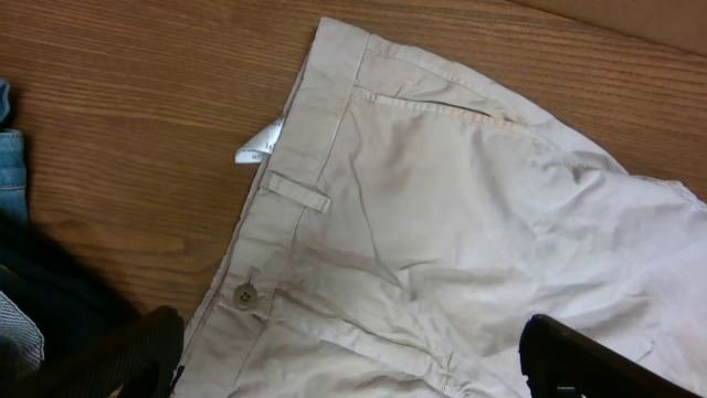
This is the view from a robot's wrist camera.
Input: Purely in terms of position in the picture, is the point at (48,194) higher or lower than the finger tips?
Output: higher
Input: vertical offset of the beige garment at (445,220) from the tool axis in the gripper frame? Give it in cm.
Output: 7.7 down
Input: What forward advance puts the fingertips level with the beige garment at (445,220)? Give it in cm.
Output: 19.6
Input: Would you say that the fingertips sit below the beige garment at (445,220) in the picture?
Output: yes
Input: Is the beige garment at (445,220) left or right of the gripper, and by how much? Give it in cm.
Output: 7.7 right
